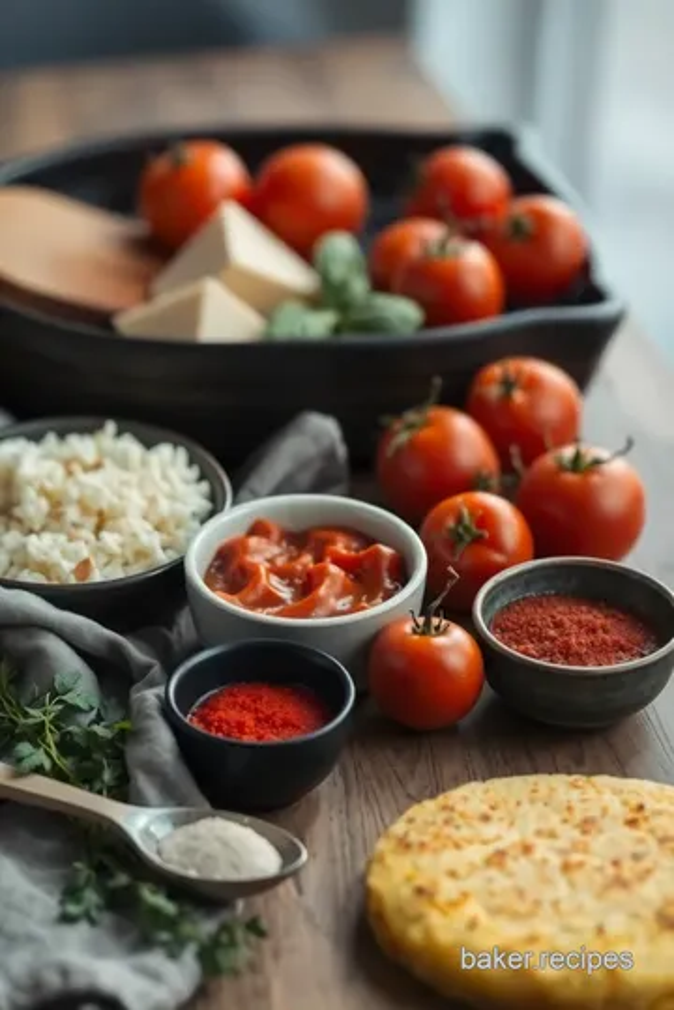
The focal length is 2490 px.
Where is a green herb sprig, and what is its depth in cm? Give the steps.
Pixel: (343, 300)
Edges: (279, 305), (414, 302)
Span in pixels = sqrt((414 - 279)**2 + (305 - 302)**2) = 135 px
True span ~ 6.9 cm
Distance = focal length * true span / span in pixels = 2490 * 6.9 / 135 = 127.3 cm
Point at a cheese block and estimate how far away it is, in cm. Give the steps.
Pixel: (242, 262)
Edges: (180, 249), (317, 279)
Span in pixels = sqrt((317 - 180)**2 + (279 - 249)**2) = 140 px
True span ~ 7.5 cm
Distance = focal length * true span / span in pixels = 2490 * 7.5 / 140 = 133.4 cm
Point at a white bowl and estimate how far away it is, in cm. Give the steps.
Pixel: (304, 629)
Edges: (188, 580), (425, 575)
Span in pixels = sqrt((425 - 188)**2 + (580 - 575)**2) = 237 px
True span ~ 10.4 cm
Distance = focal length * true span / span in pixels = 2490 * 10.4 / 237 = 109.3 cm
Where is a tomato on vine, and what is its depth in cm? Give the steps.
Pixel: (425, 670)
Edges: (425, 730), (446, 573)
Span in pixels = sqrt((446 - 425)**2 + (730 - 573)**2) = 158 px
True span ~ 6.8 cm
Distance = focal length * true span / span in pixels = 2490 * 6.8 / 158 = 107.2 cm
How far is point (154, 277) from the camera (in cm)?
138.1
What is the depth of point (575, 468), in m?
1.159
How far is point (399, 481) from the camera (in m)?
1.198
